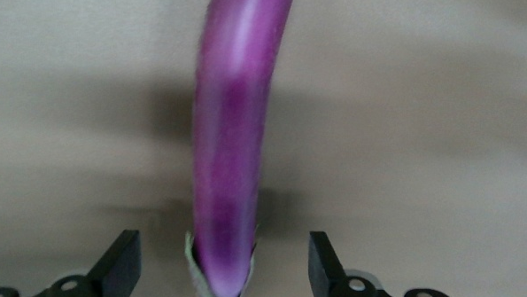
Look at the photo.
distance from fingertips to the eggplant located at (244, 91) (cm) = 7.3
